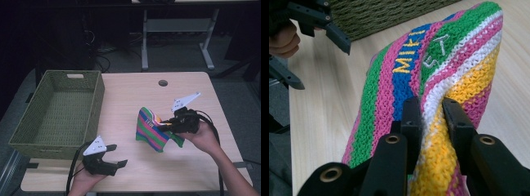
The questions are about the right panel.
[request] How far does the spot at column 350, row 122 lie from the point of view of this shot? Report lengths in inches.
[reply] Around 10 in
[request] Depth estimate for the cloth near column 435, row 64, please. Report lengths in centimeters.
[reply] Around 9 cm
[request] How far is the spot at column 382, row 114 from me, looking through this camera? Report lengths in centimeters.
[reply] Around 10 cm
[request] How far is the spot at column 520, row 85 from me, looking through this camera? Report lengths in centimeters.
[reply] Around 23 cm
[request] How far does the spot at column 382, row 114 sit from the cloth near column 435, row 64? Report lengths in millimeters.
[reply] Around 41 mm
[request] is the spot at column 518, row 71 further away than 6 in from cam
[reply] Yep
